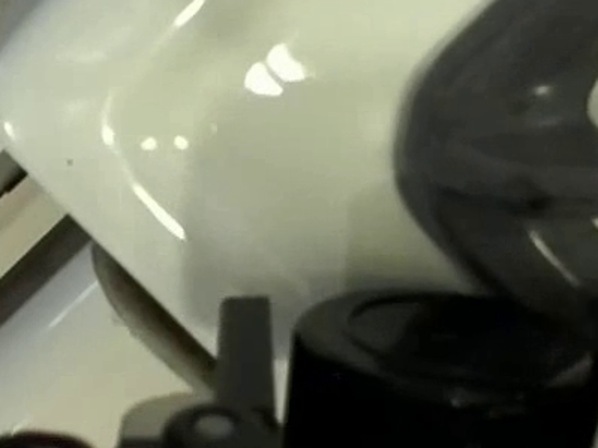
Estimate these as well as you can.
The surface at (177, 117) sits 6.9 inches from the camera.
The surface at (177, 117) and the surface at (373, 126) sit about 1.2 inches from each other.
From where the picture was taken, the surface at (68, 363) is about 7.5 inches away.
